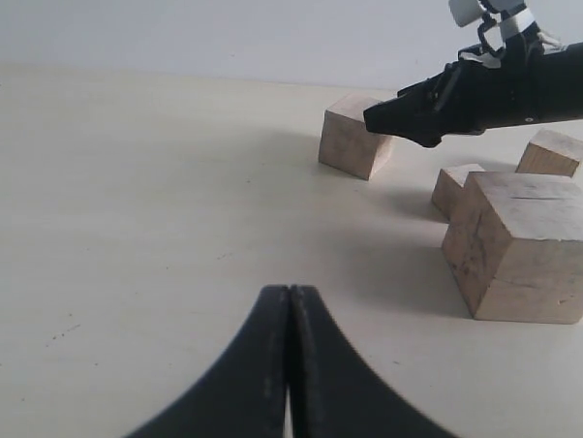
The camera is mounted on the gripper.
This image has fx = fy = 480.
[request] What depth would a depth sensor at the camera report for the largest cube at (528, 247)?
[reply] 29.4 centimeters, roughly.
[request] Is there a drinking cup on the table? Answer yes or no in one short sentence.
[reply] No, there is no drinking cup on the table.
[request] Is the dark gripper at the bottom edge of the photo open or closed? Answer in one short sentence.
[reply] The gripper looks closed.
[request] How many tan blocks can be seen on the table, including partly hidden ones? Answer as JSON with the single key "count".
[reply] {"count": 4}
